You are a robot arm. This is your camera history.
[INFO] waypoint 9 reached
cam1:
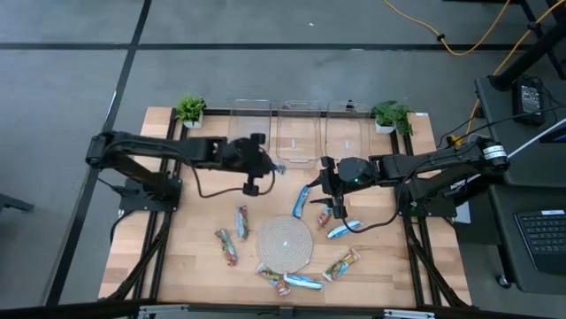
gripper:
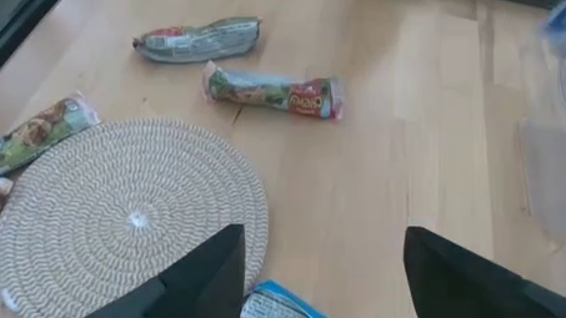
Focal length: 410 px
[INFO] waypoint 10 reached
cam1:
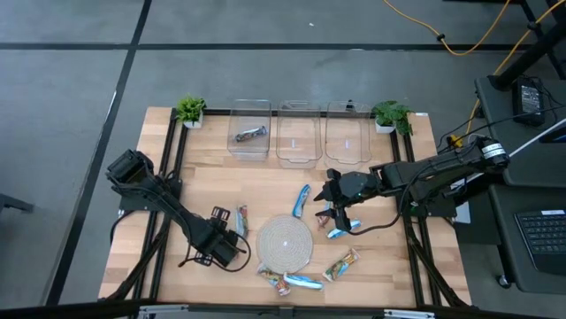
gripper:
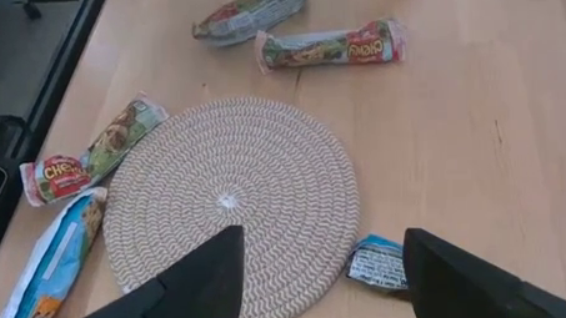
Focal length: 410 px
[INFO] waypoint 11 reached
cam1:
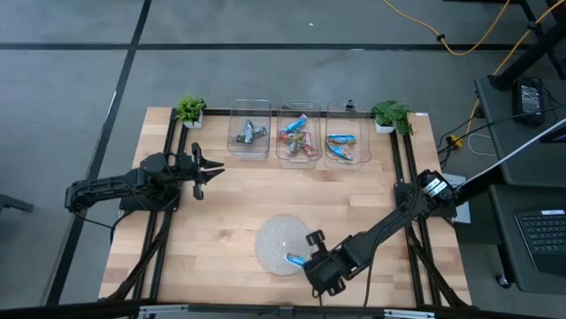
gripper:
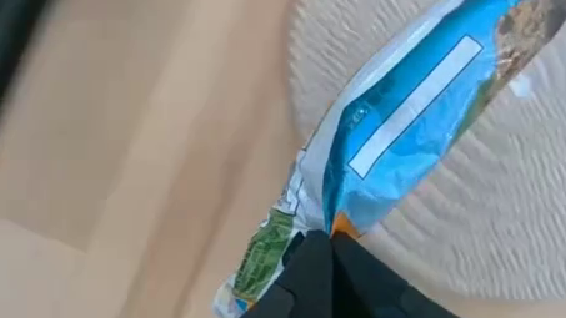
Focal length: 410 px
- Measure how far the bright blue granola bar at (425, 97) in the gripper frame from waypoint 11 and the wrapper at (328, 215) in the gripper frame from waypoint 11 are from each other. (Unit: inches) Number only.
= 1.5
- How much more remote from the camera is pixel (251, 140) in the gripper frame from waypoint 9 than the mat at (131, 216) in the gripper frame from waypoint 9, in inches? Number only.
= 2.4
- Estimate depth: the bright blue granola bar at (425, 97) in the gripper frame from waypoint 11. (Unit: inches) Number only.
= 4.1
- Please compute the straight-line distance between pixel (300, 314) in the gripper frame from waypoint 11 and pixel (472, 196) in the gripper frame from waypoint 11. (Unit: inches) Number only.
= 5.4
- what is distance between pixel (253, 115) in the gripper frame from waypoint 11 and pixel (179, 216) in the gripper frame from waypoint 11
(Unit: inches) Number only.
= 2.0
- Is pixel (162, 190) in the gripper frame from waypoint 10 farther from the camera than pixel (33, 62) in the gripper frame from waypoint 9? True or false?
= false
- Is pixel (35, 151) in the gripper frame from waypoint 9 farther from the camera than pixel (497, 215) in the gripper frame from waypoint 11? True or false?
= true
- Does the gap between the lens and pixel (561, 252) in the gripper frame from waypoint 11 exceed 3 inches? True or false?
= true
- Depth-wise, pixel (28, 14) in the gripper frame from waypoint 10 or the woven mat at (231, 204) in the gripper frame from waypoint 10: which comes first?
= woven mat at (231, 204) in the gripper frame from waypoint 10
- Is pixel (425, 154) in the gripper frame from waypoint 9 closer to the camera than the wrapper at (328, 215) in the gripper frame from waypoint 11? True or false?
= false
